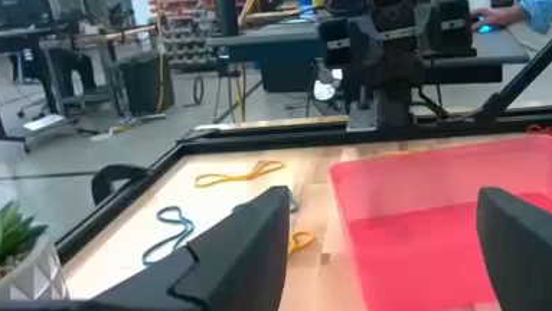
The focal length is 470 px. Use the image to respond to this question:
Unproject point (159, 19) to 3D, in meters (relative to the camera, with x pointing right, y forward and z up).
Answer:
(-0.666, 2.766, 0.791)

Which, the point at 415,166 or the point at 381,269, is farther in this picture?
the point at 415,166

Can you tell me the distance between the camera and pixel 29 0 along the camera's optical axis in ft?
8.845

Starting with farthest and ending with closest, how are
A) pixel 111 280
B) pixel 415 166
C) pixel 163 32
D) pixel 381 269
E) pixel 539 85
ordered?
pixel 163 32, pixel 539 85, pixel 415 166, pixel 111 280, pixel 381 269

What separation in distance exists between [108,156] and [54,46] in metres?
0.716

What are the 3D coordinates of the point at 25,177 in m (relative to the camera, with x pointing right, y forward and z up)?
(-1.236, 2.525, -0.105)

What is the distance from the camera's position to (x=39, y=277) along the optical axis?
30.0cm

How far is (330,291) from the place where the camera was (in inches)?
13.05

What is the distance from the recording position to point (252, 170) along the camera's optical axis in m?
0.520

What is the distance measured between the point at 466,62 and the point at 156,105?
2.458m

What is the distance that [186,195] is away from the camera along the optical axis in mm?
493

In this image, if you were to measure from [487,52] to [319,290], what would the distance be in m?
0.568

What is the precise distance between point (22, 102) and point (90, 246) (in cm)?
342.5

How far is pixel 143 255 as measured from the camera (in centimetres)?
40.7

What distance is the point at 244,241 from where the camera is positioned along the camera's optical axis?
79 millimetres

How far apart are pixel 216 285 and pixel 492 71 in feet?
2.439

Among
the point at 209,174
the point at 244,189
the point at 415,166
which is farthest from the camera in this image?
the point at 209,174

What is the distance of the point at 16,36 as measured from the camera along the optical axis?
2650 mm

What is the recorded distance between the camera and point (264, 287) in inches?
3.42

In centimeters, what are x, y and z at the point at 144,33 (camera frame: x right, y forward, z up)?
(-76.9, 286.1, 72.8)

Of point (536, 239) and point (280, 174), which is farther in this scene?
point (280, 174)

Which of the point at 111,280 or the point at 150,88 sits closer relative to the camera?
the point at 111,280

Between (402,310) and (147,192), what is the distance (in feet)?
1.002
